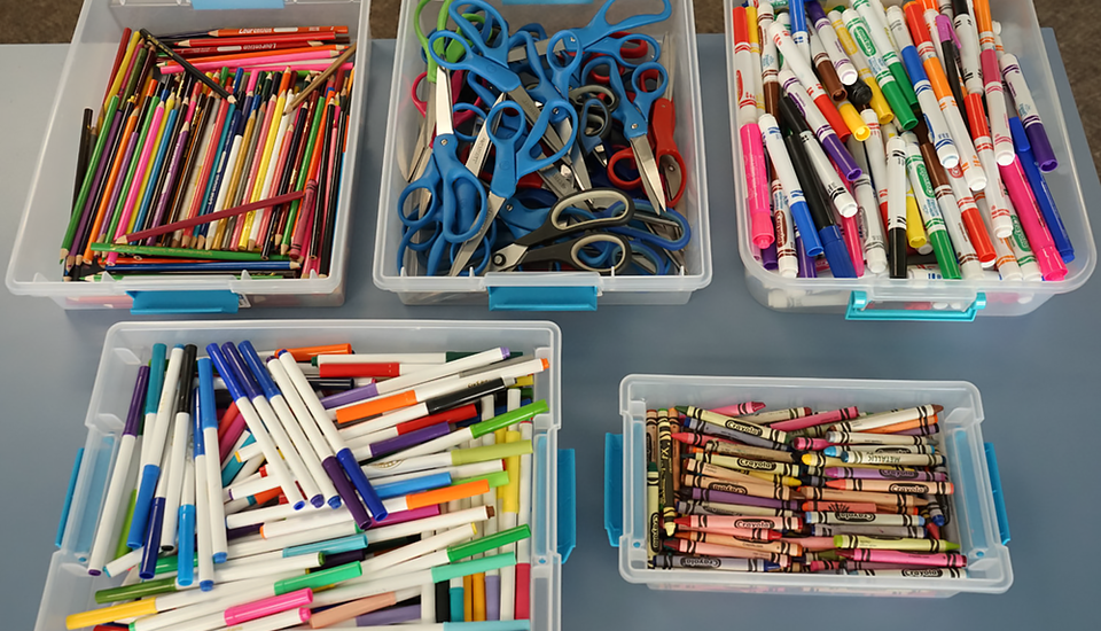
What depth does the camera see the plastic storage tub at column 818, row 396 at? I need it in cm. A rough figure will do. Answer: 84 cm
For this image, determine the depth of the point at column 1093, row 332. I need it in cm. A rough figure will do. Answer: 89 cm
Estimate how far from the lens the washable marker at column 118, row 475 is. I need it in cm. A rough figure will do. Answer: 78 cm
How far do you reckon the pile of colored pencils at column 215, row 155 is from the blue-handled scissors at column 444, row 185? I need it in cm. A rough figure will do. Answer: 20 cm
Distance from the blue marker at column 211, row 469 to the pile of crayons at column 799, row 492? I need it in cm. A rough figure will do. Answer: 40 cm
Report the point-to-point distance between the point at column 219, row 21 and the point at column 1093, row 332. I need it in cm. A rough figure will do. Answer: 76 cm
